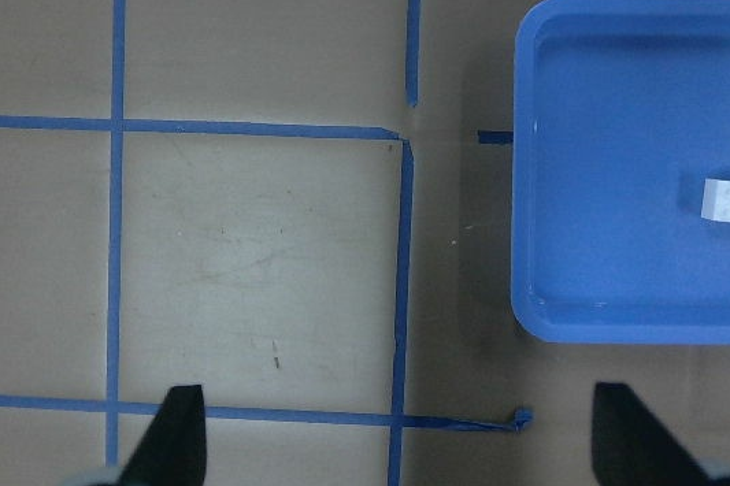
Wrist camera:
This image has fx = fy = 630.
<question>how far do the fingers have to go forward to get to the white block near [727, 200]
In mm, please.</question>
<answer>about 337 mm</answer>
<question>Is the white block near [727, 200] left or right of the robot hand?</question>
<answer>right</answer>
